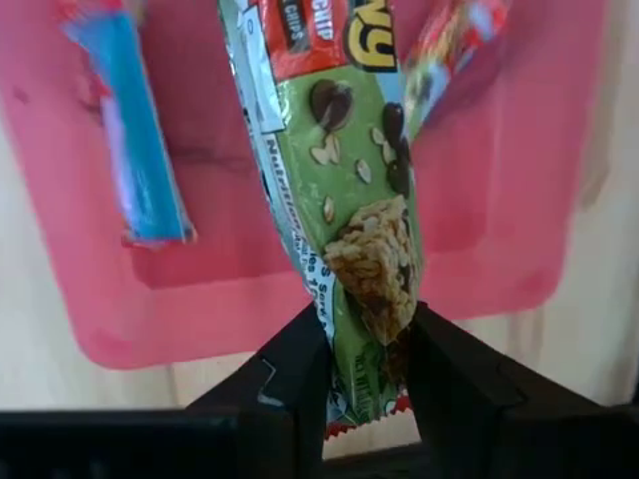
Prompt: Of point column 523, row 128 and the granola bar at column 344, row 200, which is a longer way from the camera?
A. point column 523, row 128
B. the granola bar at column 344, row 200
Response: A. point column 523, row 128

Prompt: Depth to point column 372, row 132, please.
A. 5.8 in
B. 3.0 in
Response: B. 3.0 in

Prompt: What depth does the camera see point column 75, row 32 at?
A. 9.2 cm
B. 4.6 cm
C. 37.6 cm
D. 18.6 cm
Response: D. 18.6 cm

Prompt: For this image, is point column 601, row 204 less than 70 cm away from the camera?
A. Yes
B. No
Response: A. Yes

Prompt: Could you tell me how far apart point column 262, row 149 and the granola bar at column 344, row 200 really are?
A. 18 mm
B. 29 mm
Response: A. 18 mm

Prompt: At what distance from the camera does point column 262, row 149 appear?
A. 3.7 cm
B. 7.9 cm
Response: B. 7.9 cm

